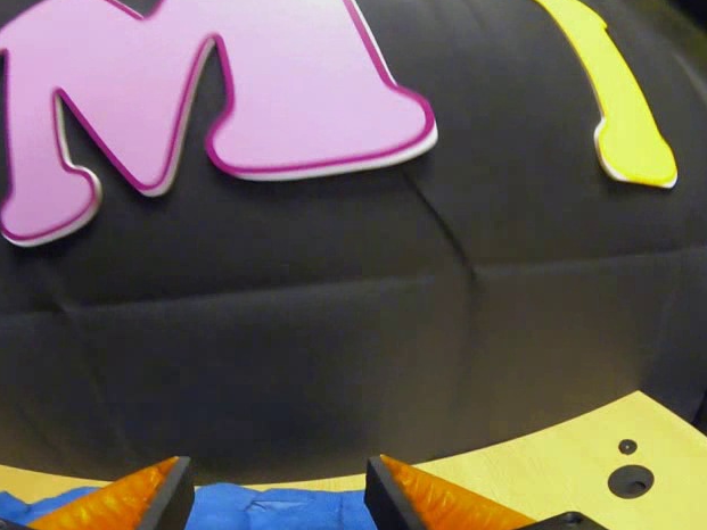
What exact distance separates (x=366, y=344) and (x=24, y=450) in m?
0.428

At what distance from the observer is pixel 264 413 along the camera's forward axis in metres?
0.268

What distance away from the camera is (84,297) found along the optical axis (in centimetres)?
22.5

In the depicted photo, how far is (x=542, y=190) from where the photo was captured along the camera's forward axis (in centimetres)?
26.0

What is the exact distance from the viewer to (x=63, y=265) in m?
0.216

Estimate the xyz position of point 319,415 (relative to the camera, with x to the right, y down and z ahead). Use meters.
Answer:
(-0.024, 0.140, 0.276)

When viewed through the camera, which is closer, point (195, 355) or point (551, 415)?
point (195, 355)

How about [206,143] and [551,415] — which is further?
[551,415]

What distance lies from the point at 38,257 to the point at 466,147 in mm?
343

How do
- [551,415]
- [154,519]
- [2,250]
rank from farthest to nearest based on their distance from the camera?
1. [551,415]
2. [2,250]
3. [154,519]

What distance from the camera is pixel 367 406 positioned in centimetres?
28.0

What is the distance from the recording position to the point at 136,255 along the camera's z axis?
22.6 cm

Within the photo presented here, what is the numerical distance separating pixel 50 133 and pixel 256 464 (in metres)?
0.375

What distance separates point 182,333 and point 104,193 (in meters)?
0.134

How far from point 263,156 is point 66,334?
0.230 m

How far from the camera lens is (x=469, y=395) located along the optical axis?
29.4 centimetres

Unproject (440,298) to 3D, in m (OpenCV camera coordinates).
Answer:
(0.065, 0.027, 0.266)

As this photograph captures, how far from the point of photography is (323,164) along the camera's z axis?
0.750 feet

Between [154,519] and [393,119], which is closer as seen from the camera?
[154,519]

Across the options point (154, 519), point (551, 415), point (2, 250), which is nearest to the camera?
point (154, 519)

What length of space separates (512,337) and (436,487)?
210 mm

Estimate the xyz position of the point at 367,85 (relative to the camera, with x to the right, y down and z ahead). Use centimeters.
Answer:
(1.6, -13.8, 22.0)

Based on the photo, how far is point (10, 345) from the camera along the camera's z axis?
21.7 centimetres
